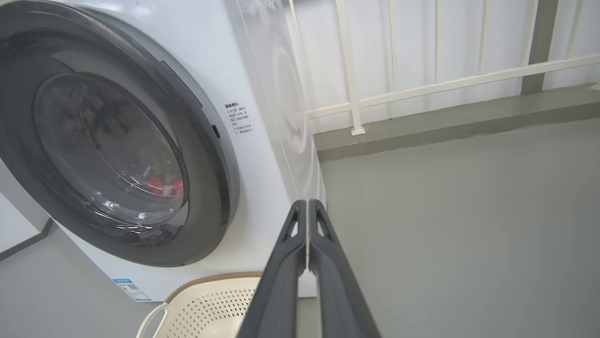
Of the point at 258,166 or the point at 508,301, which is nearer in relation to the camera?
the point at 258,166

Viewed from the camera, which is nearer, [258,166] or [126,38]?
[126,38]

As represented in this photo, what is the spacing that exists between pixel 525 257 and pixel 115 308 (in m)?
1.133

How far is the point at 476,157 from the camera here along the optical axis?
83.8cm

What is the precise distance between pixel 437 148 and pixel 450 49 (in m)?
0.438

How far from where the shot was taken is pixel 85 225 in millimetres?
468

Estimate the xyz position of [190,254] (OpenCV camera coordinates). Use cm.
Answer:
(-21.2, 16.5, 44.1)

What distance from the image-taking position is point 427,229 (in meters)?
0.634

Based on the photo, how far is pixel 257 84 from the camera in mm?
337

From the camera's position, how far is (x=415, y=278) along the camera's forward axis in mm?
531

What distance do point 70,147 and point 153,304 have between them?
498 mm

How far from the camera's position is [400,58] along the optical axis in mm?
1023

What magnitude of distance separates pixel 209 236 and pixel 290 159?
19.9 centimetres

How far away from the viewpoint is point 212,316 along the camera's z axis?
0.559m

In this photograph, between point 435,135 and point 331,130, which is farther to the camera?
point 331,130

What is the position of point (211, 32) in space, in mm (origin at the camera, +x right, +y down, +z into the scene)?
(-113, -174, 288)

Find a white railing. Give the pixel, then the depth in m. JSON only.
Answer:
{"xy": [422, 90], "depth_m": 1.033}

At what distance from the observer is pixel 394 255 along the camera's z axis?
0.597 metres
